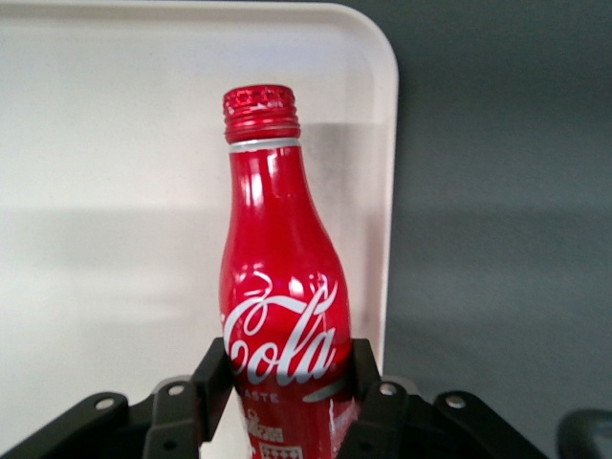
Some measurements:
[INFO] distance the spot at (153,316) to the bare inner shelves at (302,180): can't see any bare inner shelves
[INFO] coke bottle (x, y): (282,316)
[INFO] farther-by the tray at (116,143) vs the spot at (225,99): 7 cm
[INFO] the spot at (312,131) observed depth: 19 cm
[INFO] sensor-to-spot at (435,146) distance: 19 cm
